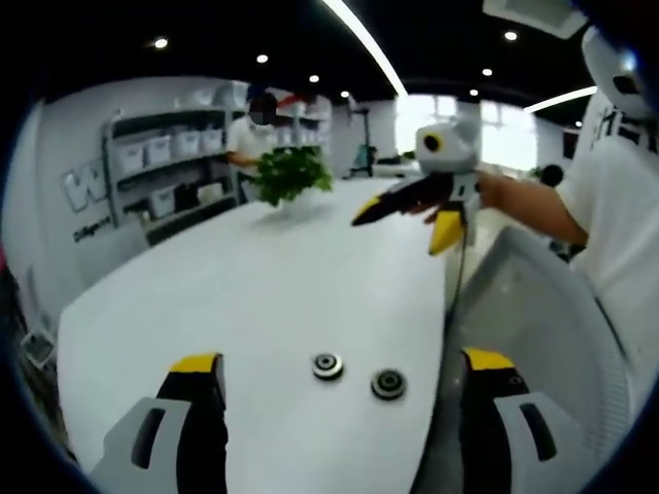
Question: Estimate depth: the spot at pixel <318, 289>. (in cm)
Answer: 45.5

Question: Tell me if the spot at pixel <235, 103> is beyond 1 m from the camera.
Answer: yes

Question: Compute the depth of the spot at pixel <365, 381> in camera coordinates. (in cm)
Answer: 25.4

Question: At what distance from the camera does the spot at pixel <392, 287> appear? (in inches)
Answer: 17.3

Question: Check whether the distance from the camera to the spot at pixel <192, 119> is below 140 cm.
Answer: no

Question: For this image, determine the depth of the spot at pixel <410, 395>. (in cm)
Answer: 22.4

